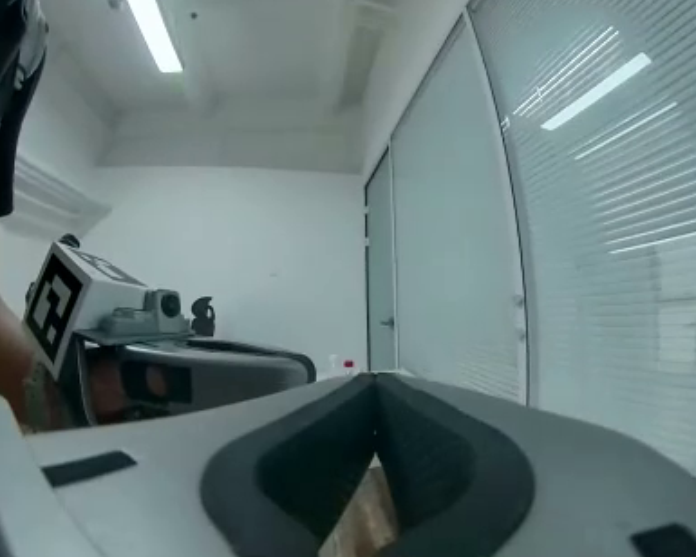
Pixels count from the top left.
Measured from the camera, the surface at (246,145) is 2.6 m away.
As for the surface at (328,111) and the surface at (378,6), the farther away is the surface at (328,111).
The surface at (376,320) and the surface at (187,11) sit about 3.1 m from each other.
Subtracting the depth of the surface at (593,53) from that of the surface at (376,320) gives 1.9 m.
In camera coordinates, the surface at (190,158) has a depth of 2.6 m.
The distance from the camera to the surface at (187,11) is 1.5 m.
